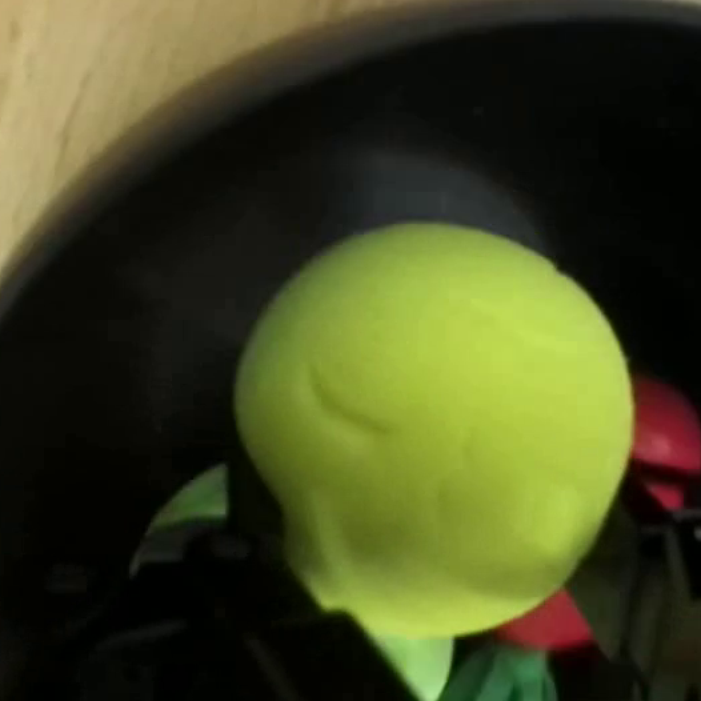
Is it the yellow-green fruit or the red toy that's farther from the camera? Answer: red toy
Measure how far the red toy seen at (668, 425) and the yellow-green fruit seen at (435, 379) are from each other. Measure in centimetres. Roughly is fine. Answer: 8
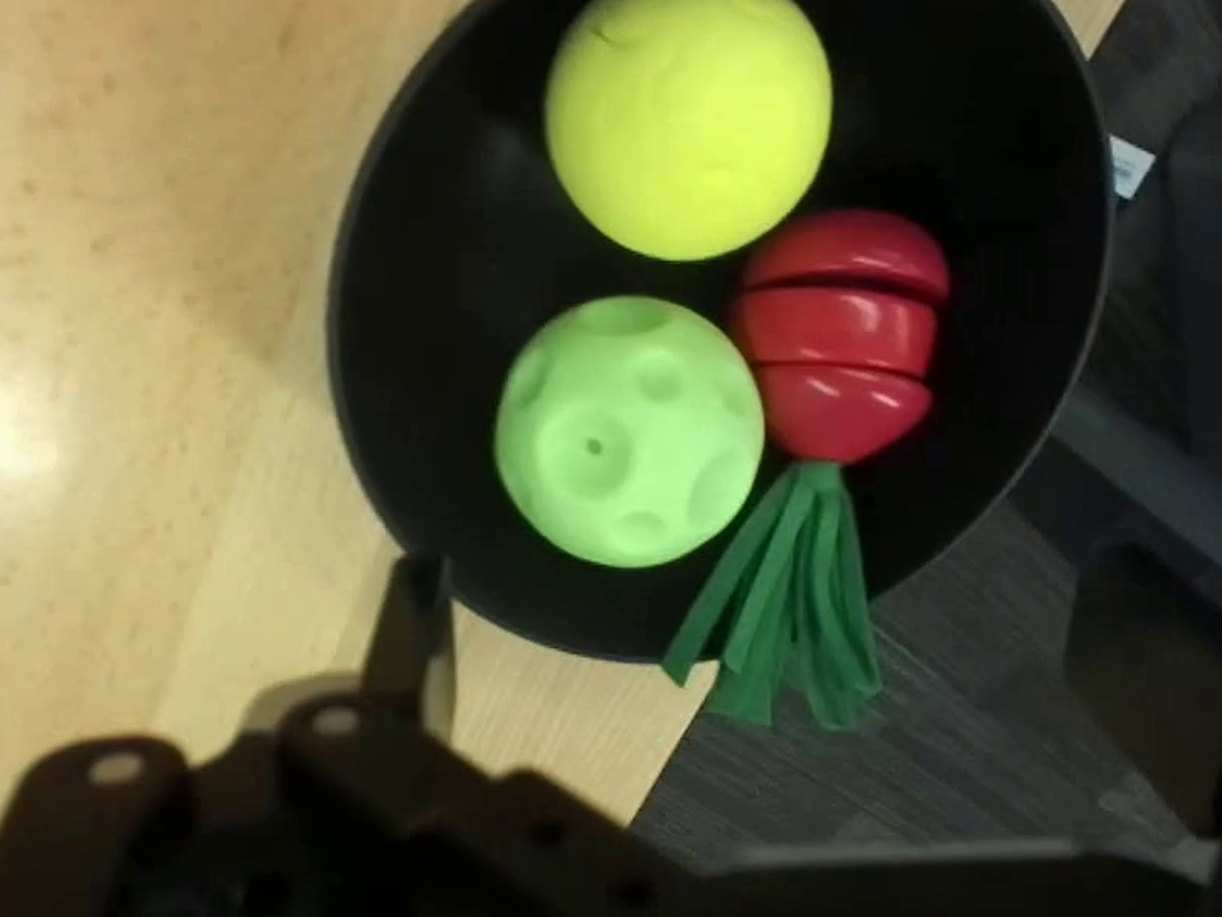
Measure how far the yellow ball seen at (691, 129) and the red radish-like toy seen at (837, 332) are from each other. Measure in centimetres. Roughly is fine. Answer: 6
